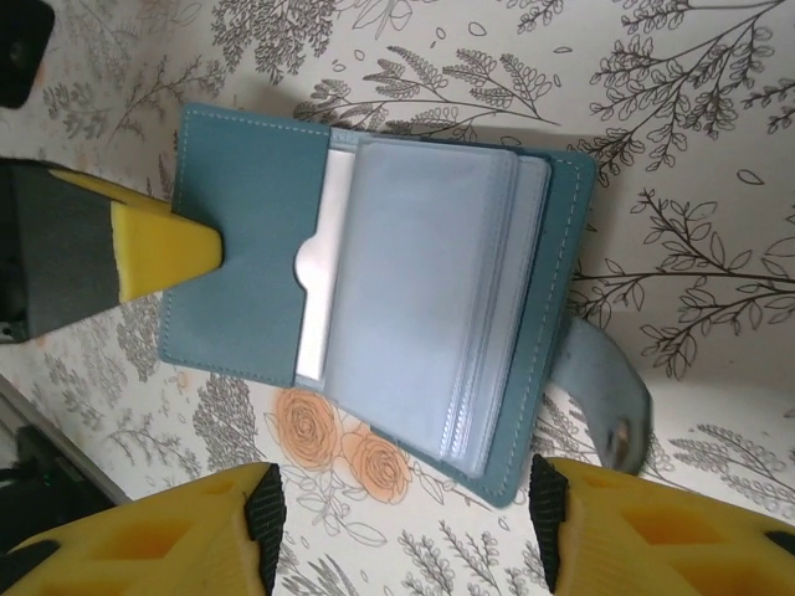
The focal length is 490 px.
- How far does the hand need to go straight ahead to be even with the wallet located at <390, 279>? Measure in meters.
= 0.080
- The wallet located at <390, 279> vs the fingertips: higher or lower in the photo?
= higher
